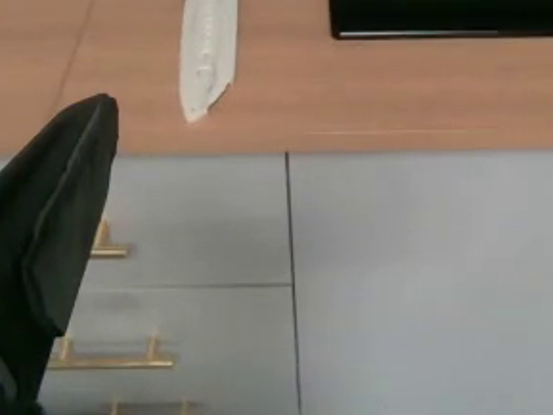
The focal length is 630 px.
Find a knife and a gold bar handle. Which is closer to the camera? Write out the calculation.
Knife: pixel (209, 8), depth ≈ 49.1 cm
Gold bar handle: pixel (115, 249), depth ≈ 55.6 cm
Compare the depths: 49.1 < 55.6
Closer: knife
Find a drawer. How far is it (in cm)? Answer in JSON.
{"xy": [222, 327], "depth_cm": 73.8}
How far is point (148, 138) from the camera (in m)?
0.42
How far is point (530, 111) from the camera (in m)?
0.45
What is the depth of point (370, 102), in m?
0.45
